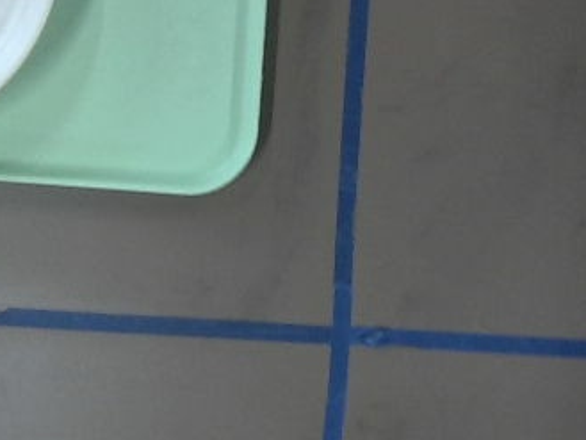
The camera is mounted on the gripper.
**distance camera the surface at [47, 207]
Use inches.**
16.8 in

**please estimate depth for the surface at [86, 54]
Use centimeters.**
41.7 cm

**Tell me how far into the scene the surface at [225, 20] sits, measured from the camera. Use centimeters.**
41.8 cm

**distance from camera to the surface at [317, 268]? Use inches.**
17.3 in

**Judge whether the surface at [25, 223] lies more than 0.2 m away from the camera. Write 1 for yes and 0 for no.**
1

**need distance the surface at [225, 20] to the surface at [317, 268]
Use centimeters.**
13.7 cm

